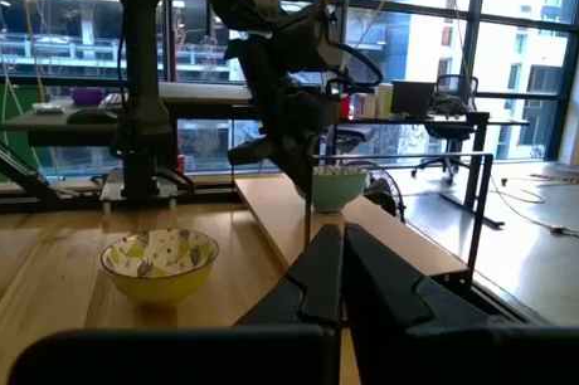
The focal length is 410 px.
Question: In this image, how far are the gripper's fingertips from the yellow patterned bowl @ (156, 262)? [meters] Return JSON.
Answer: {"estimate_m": 0.423}

